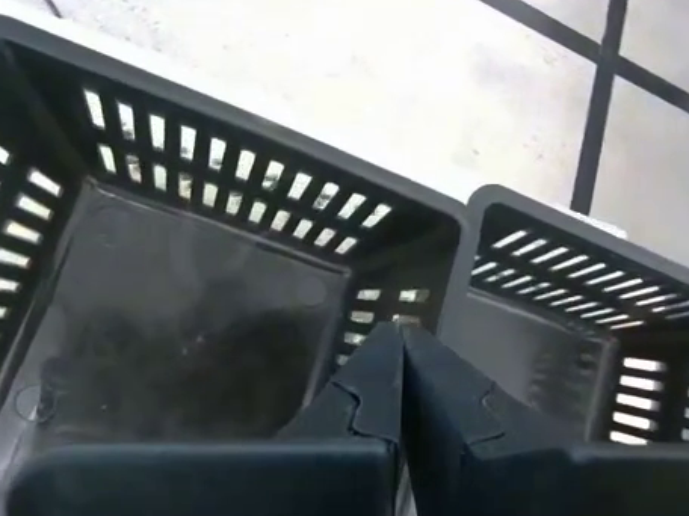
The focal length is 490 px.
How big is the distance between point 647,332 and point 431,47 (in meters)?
1.255

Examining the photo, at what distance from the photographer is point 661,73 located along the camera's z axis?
60.51 inches

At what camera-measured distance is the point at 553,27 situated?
142.2cm

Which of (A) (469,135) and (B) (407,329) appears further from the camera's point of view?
(A) (469,135)

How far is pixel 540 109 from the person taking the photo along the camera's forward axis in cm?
136.6

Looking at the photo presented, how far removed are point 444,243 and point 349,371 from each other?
0.178ft

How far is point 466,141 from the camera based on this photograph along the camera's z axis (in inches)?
50.37

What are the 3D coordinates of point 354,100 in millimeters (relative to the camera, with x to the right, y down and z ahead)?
(25, -387, 1199)

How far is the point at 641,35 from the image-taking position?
1533 millimetres

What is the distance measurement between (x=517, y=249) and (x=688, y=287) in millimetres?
50

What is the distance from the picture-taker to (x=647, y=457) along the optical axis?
0.034 meters

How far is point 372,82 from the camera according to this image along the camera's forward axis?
121.7cm

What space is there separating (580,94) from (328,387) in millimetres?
1597

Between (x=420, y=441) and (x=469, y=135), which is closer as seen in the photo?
(x=420, y=441)

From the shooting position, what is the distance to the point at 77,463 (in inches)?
1.36

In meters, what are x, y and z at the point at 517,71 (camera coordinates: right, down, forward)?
(0.488, -0.525, 1.356)

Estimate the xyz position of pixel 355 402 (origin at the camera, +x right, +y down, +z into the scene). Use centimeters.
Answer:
(0.2, 2.0, 6.8)

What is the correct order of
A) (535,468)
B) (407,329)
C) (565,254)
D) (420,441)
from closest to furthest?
(535,468), (420,441), (407,329), (565,254)

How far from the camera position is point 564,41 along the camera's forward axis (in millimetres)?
1427

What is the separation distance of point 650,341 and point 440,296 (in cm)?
11.0

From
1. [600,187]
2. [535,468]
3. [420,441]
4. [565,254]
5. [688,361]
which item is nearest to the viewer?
[535,468]

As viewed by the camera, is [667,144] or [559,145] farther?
[667,144]

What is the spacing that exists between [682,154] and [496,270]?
1737 mm
